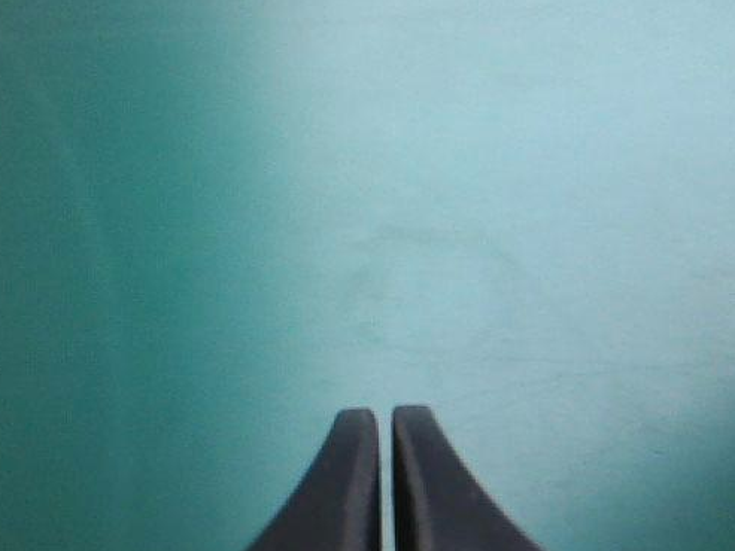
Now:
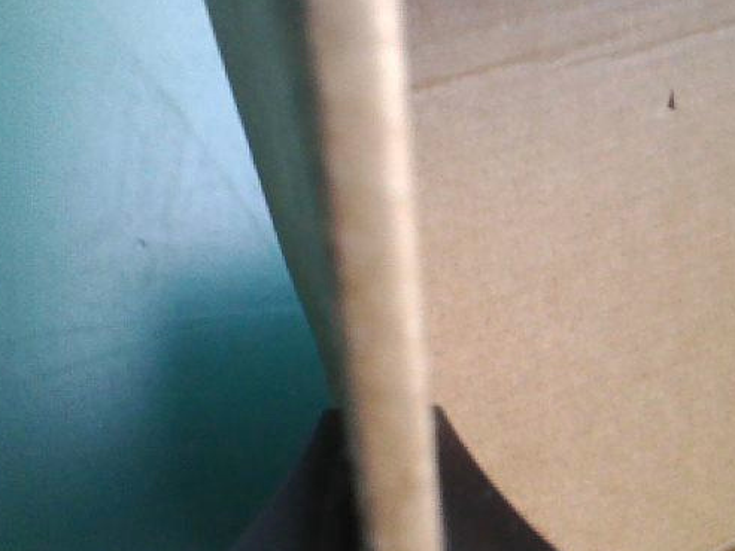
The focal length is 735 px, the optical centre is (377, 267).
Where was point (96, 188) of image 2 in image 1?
[504, 311]
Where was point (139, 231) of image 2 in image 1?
[533, 333]
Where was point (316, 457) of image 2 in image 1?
on the gripper
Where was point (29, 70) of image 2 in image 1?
[456, 251]
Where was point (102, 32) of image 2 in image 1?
[490, 224]
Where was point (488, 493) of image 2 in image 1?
on the gripper
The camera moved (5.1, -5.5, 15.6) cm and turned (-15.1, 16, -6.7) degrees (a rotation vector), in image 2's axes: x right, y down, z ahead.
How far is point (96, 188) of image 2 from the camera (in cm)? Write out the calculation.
In image 1: (504, 311)
Lens distortion: small
With the camera's turn undone = (504, 311) rotated by (15.1, -16, 6.7) degrees = (302, 117)
Shift in x = 302 - 96 = 206 px
Pixels from centre = 302 - 377 = -75 px
Depth = (focal length × move right - pixels from centre × move ahead) / shift = (735 × 5.1 - (-75) × 15.6) / 206 = (3748.5 - (-1170)) / 206 = 4918.5 / 206 = 23.9 cm
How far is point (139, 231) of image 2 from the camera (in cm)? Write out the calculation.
In image 1: (533, 333)
Lens distortion: small
With the camera's turn undone = (533, 333) rotated by (15.1, -16, 6.7) degrees = (328, 143)
Shift in x = 328 - 139 = 189 px
Pixels from centre = 328 - 377 = -49 px
Depth = (focal length × move right - pixels from centre × move ahead) / shift = (735 × 5.1 - (-49) × 15.6) / 189 = (3748.5 - (-764.4)) / 189 = 4512.9 / 189 = 23.9 cm
